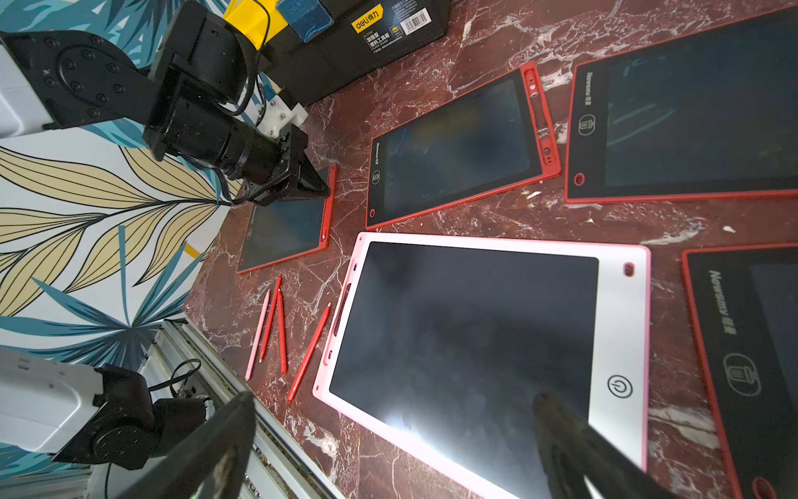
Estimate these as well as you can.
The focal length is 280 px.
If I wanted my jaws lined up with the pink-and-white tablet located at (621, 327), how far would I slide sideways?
0.158 m to the right, roughly.

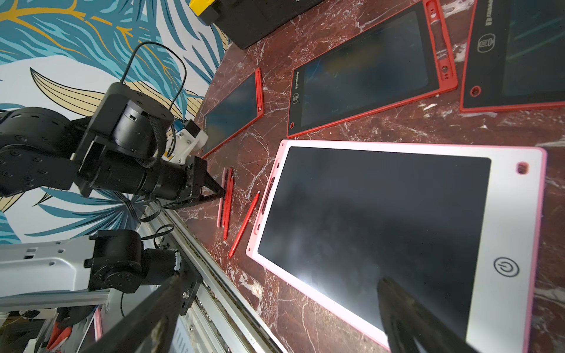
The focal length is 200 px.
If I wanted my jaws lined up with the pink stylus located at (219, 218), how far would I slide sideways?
0.117 m to the left, roughly.

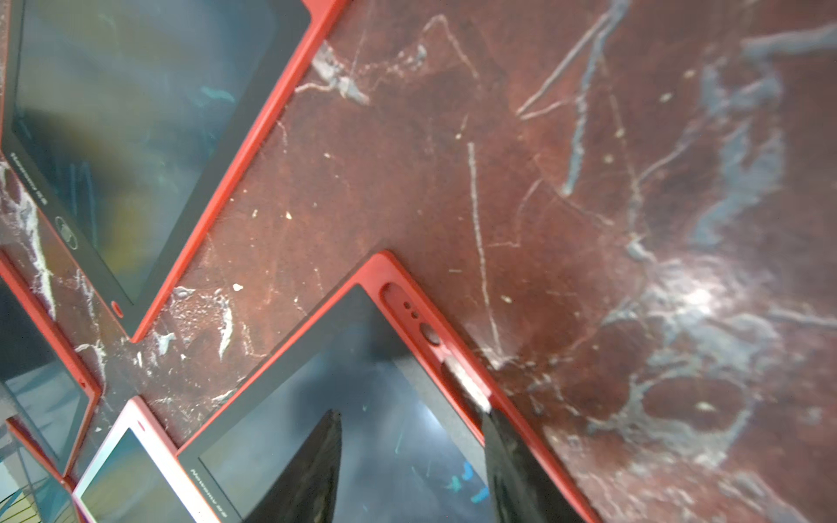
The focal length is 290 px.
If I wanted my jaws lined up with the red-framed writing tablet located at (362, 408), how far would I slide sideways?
0.020 m to the left, roughly.

